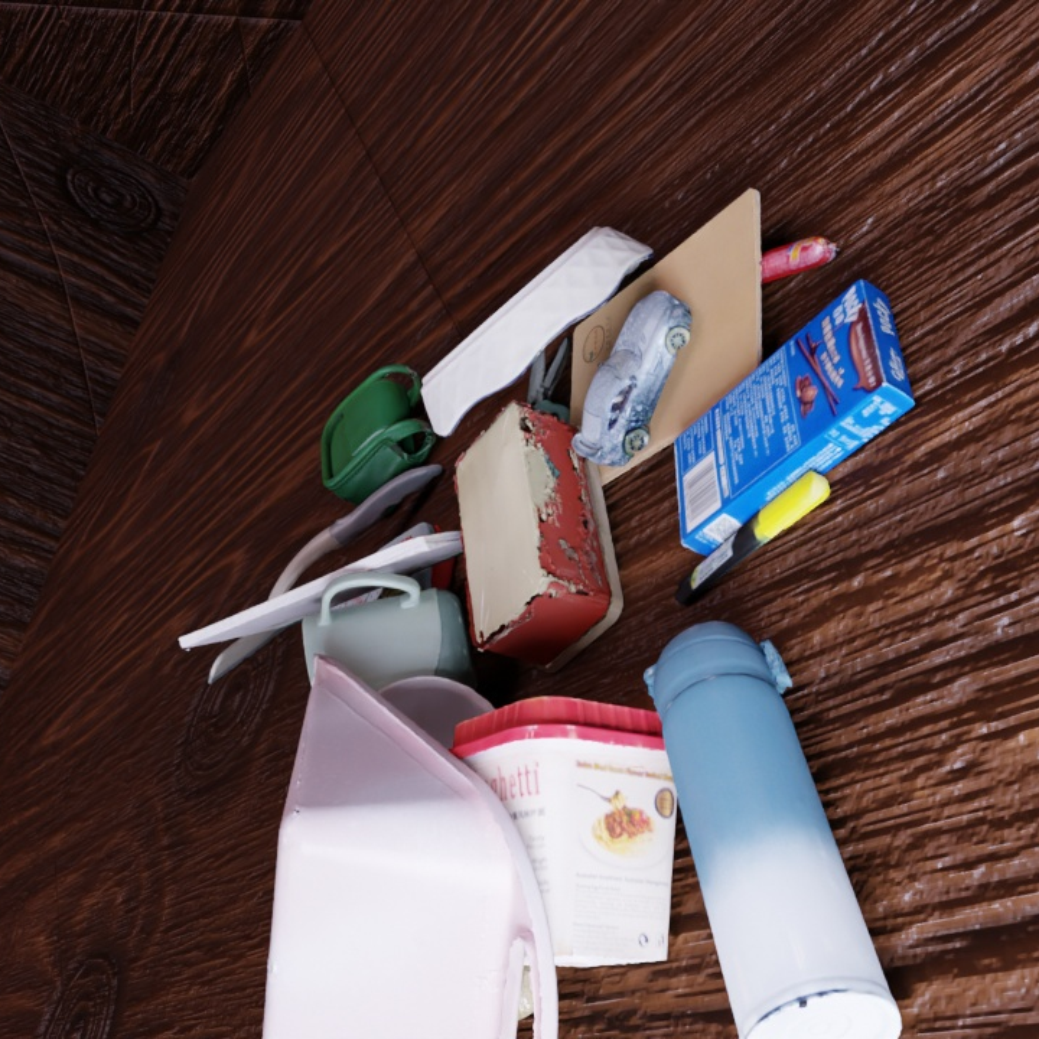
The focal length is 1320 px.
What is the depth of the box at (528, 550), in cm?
88.0
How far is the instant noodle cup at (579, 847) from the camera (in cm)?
68.9
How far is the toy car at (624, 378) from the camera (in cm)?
86.8
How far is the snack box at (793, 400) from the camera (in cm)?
73.8
